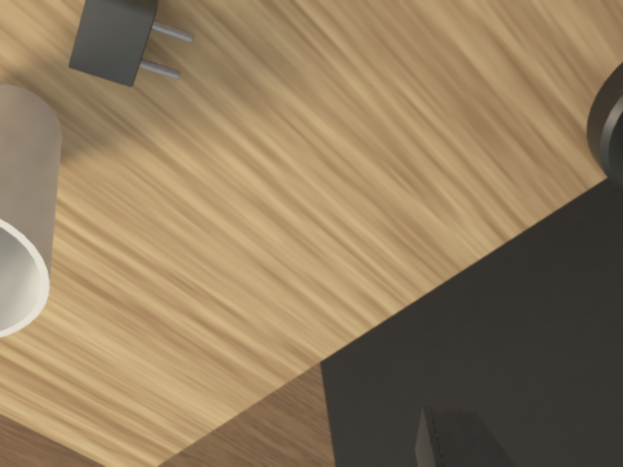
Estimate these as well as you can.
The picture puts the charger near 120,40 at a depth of 31.4 centimetres.
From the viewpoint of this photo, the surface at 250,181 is 38.8 centimetres away.
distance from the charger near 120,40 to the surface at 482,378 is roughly 54.0 centimetres
